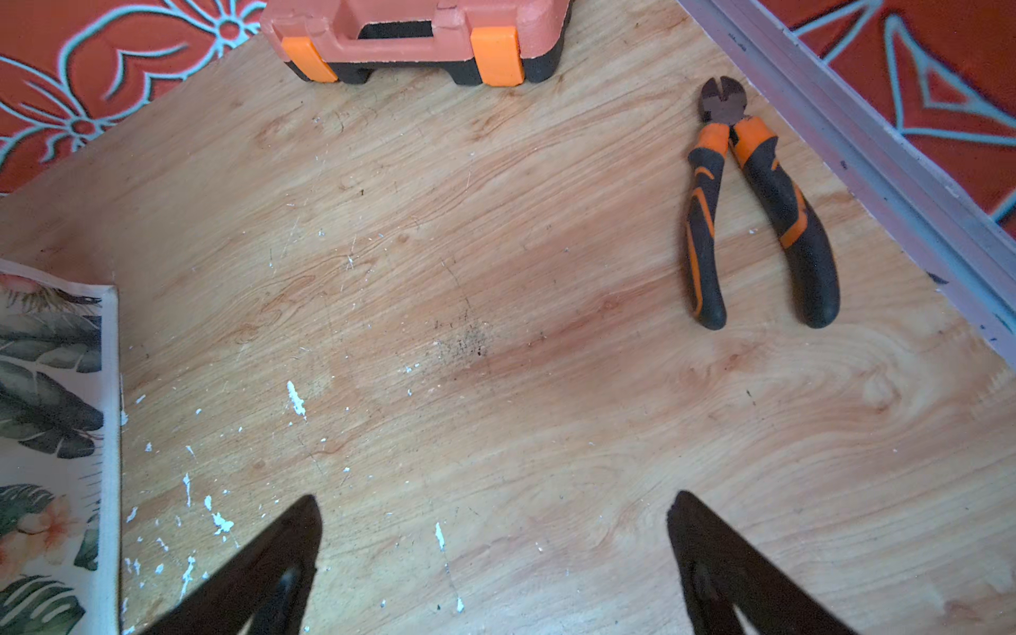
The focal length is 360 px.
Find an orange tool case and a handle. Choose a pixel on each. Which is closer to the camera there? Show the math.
Orange tool case: pixel (495, 43), depth ≈ 25.5 cm
Handle: pixel (795, 221), depth ≈ 19.1 cm
Compare the depths: 19.1 < 25.5
Closer: handle
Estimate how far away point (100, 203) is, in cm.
40.6
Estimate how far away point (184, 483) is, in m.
0.268
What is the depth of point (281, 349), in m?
0.280
